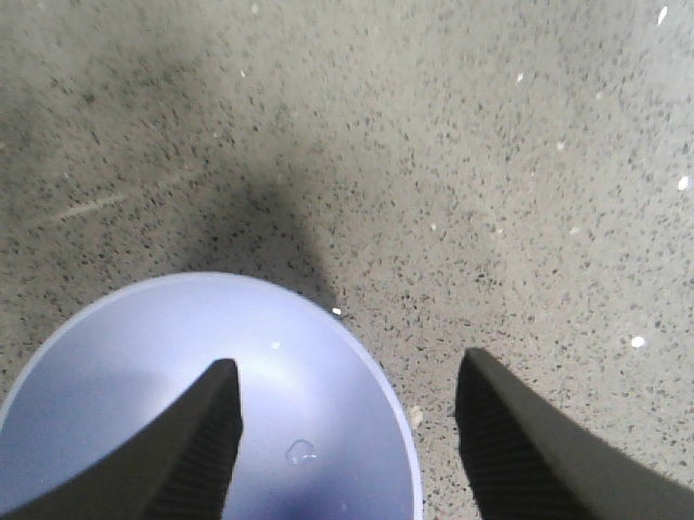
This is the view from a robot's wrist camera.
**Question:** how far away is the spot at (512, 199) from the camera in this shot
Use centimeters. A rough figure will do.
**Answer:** About 26 centimeters from the camera.

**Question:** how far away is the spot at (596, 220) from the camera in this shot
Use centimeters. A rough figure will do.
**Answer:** About 25 centimeters from the camera.

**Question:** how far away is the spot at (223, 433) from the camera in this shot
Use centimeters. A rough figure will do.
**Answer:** About 10 centimeters from the camera.

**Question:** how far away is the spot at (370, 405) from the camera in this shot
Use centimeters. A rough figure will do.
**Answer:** About 20 centimeters from the camera.

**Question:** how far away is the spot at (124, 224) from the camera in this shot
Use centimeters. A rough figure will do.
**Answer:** About 27 centimeters from the camera.

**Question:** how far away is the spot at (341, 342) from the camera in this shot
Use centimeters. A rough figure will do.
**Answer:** About 20 centimeters from the camera.

